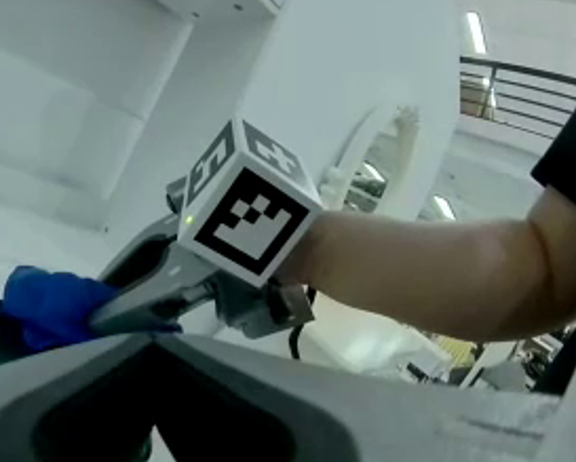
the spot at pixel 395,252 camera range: 24.0 centimetres
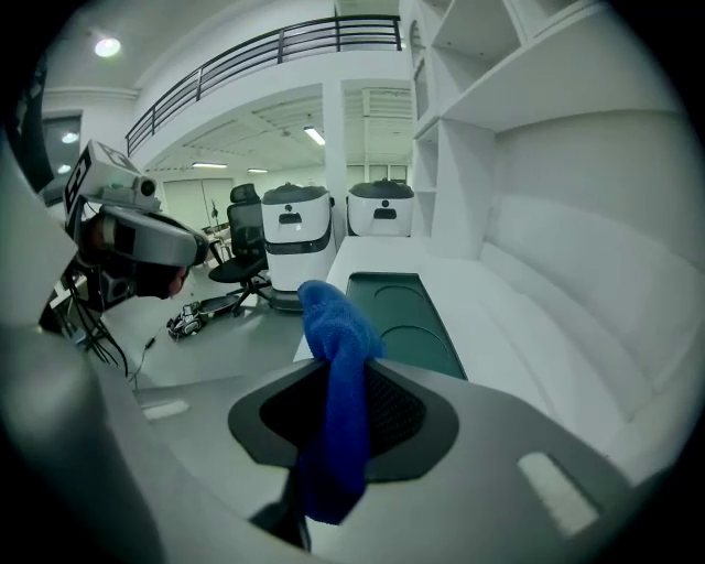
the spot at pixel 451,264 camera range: 54.6 centimetres
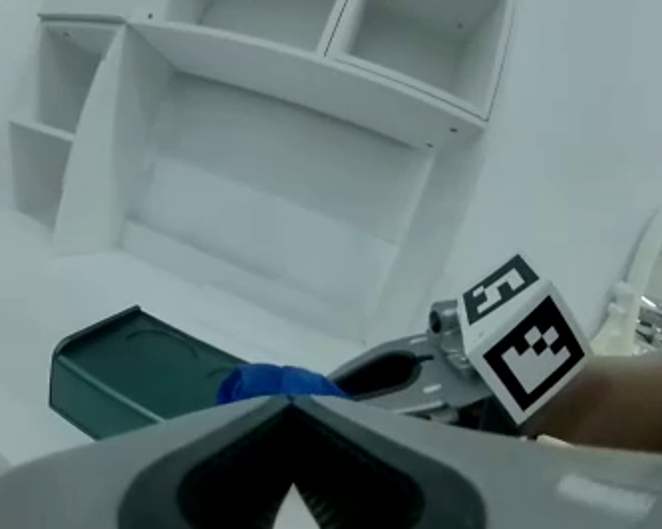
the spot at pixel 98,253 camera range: 59.3 centimetres
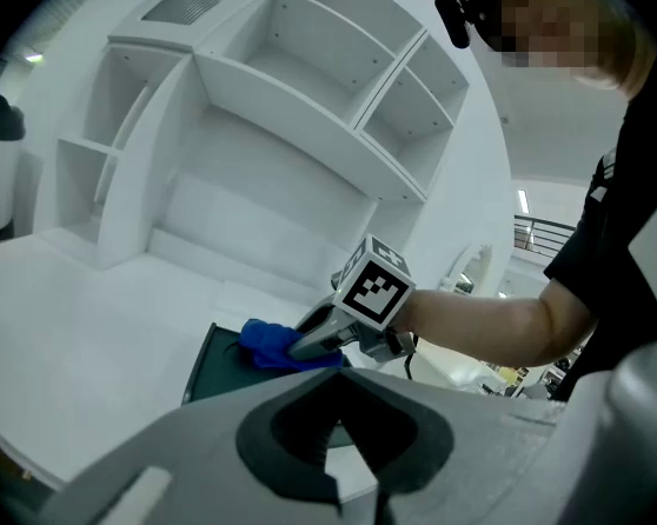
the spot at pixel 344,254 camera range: 71.8 centimetres
